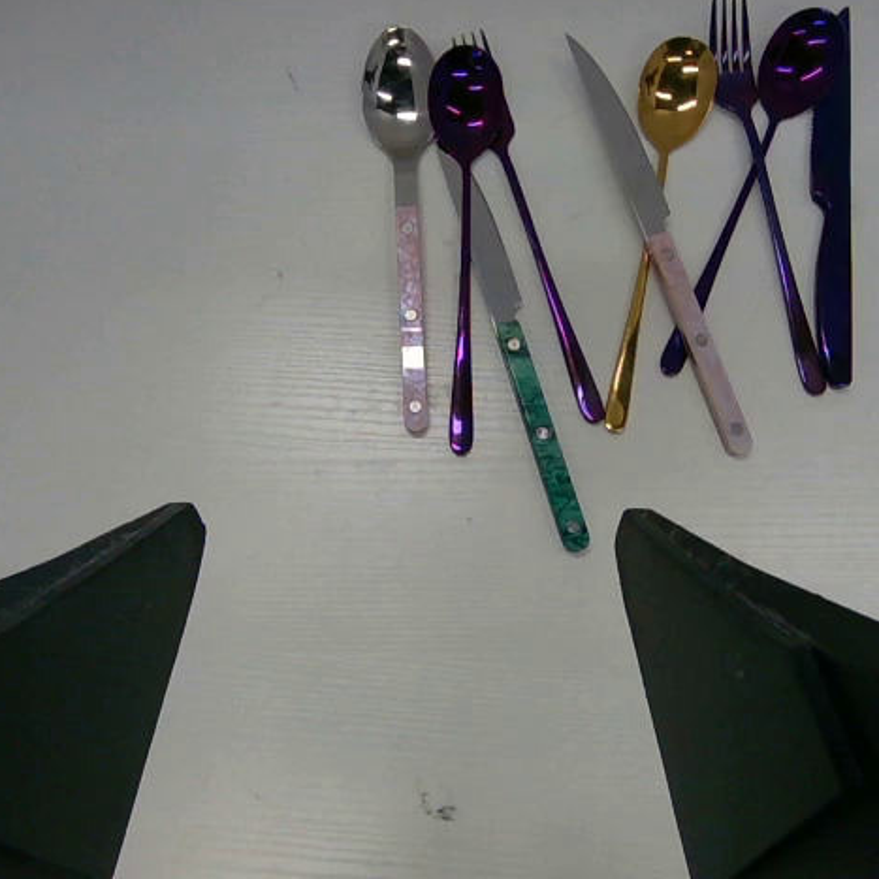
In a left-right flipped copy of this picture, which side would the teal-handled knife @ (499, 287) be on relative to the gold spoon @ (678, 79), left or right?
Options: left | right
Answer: right
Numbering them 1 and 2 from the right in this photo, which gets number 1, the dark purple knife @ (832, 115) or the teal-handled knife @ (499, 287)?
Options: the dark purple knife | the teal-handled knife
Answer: the dark purple knife
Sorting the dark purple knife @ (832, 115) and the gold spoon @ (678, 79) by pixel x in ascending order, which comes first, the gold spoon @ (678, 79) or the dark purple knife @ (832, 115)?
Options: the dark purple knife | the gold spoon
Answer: the gold spoon
